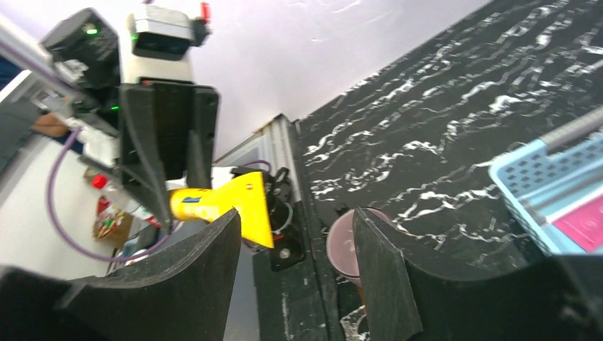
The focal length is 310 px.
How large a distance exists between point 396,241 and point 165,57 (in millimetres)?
254

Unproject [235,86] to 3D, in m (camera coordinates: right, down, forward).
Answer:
(-0.158, -0.208, 0.732)

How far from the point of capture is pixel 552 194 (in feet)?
1.227

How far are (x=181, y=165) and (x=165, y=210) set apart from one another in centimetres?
7.3

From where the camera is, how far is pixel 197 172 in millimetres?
279

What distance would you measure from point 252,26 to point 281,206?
381mm

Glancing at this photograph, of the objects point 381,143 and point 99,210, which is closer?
point 381,143

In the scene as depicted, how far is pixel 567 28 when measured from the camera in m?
0.495

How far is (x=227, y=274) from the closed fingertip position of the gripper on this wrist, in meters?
0.046

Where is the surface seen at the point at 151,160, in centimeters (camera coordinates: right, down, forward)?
(-12.3, -1.0, 25.1)

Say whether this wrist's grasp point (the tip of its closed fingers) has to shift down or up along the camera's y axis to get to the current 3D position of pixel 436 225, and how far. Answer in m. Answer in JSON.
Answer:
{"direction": "down", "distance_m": 0.055}

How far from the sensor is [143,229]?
0.888 meters

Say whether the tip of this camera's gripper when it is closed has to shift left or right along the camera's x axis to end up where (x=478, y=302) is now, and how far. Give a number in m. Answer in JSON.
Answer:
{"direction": "right", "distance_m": 0.030}

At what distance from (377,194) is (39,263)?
2.362m

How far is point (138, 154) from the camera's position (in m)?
0.271

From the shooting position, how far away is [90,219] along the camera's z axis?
238.8 centimetres

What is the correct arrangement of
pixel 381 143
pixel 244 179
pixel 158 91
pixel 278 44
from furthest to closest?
pixel 278 44
pixel 381 143
pixel 158 91
pixel 244 179

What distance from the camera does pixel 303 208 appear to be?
0.602m

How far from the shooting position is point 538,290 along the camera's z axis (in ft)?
0.126

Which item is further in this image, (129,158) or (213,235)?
(129,158)

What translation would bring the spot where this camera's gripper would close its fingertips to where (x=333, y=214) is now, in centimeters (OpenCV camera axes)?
(5.8, 5.3, 40.1)

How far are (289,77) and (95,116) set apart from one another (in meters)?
0.472

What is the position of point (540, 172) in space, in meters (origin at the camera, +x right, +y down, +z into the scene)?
(0.285, -0.001, 0.364)

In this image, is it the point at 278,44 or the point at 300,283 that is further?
the point at 278,44

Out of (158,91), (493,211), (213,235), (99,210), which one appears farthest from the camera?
(99,210)

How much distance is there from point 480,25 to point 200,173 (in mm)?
626

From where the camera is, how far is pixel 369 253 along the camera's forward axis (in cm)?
11.5
